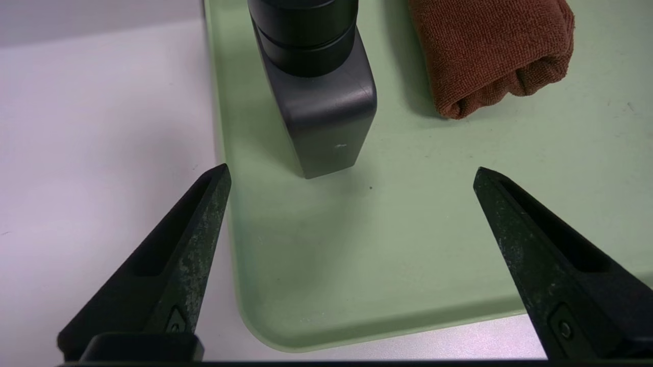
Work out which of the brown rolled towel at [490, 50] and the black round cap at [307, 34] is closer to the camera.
The black round cap
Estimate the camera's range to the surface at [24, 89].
8.7in
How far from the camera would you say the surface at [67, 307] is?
7.8in
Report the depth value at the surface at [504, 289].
7.8in
